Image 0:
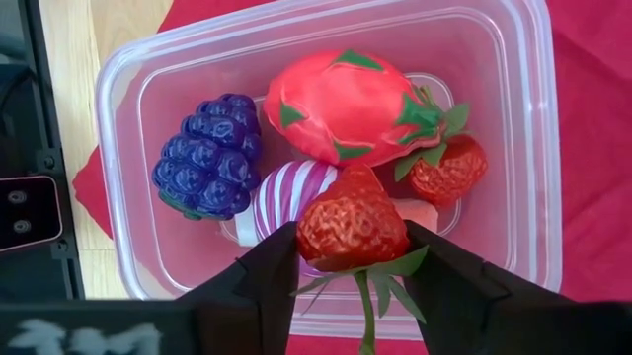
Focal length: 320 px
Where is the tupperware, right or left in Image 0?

Right

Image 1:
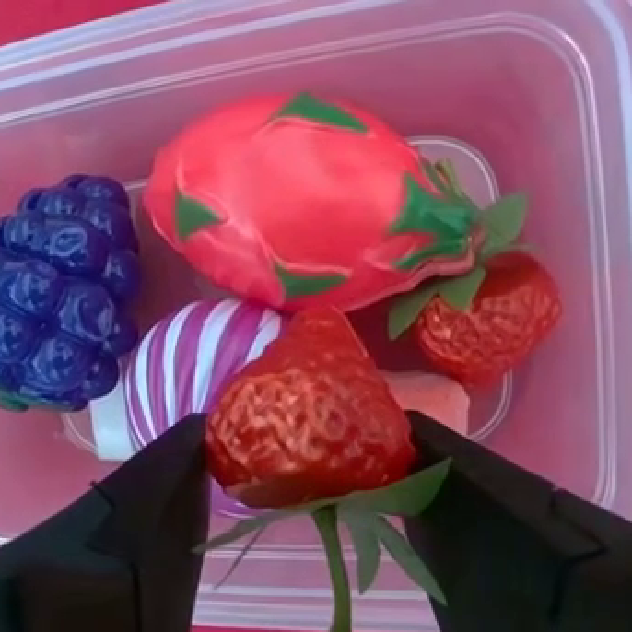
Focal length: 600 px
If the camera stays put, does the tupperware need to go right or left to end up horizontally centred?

Left

